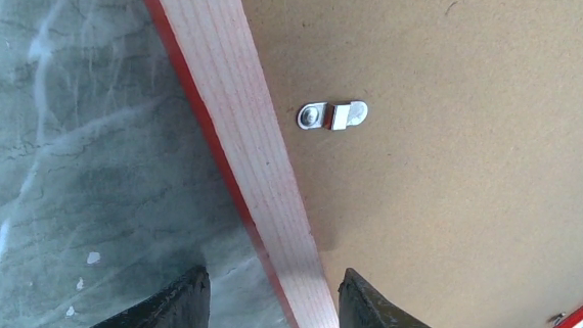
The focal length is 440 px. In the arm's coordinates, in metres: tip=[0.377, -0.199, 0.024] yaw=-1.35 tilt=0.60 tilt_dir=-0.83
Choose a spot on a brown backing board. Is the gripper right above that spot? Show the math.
Brown backing board: pixel (498, 193)
Spot straight below the gripper: (273, 274)
Offset right in the picture ≈ 0.114 m
Offset up in the picture ≈ -0.001 m
Picture right, in the arm's axes = (cos(yaw), sin(yaw)) = (cos(-1.35), sin(-1.35)) = (0.219, -0.976)
Picture up, in the arm's axes = (-sin(yaw), cos(yaw)) = (0.976, 0.219)
Move = offset right × picture right + offset up × picture up = 0.114 × (0.219, -0.976) + (-0.001) × (0.976, 0.219) = (0.024, -0.111) m
New position = tip + move = (0.377, -0.199) + (0.024, -0.111) = (0.401, -0.310) m
Distance to move = √(0.024² + (-0.111)²) = 0.114 m
Lined up (within 0.02 m)? 0.114 ≥ 0.02, so no
